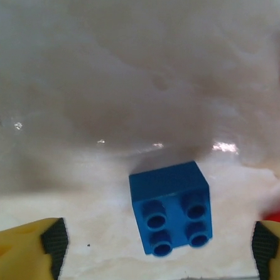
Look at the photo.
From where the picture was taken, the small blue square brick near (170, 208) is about 9.8 cm away.
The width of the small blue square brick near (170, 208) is 3.1 cm.
